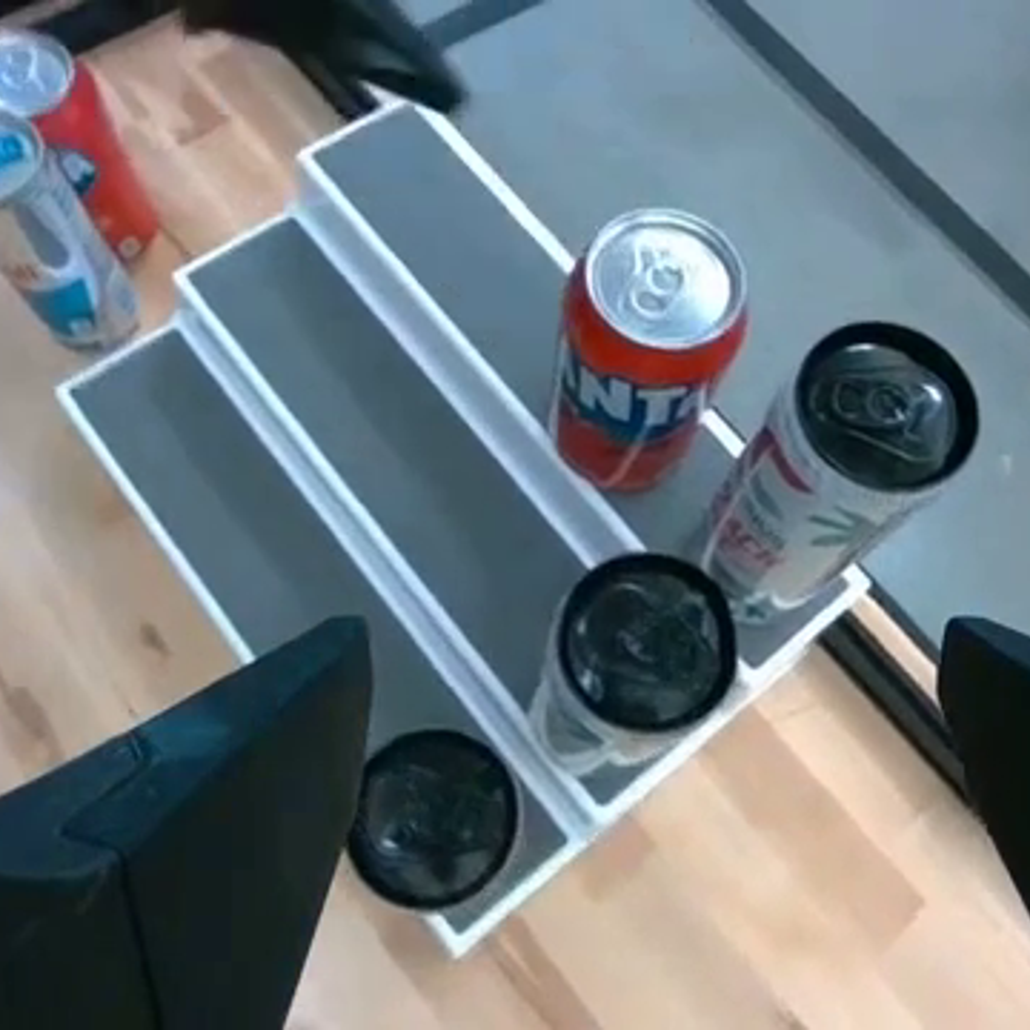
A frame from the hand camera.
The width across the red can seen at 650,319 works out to 6 centimeters.
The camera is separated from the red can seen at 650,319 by 31 centimeters.
